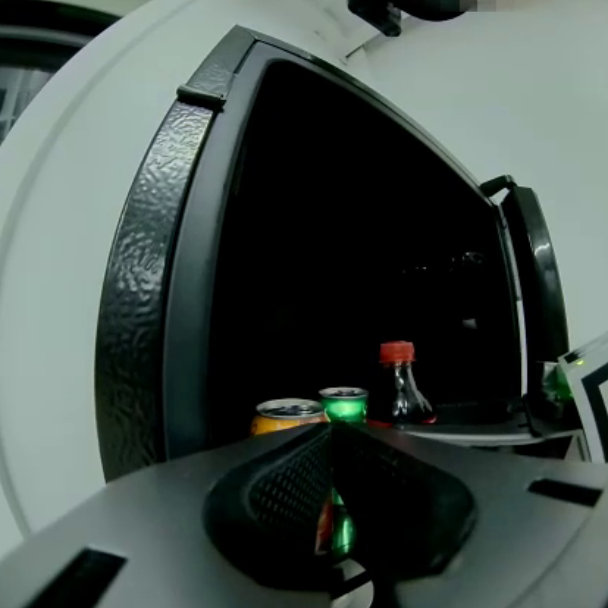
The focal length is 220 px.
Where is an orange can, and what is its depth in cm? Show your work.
Pixel: (288, 410)
Edges: (253, 420), (320, 407)
Size in pixels = sqrt((320 - 253)^2 + (420 - 407)^2) = 68 px
Real size ≈ 5.1 cm
Distance = focal length * real size / size in pixels = 220 * 5.1 / 68 = 16.5 cm
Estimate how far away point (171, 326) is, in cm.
5.7
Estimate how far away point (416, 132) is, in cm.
15.9
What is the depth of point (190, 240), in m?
0.062
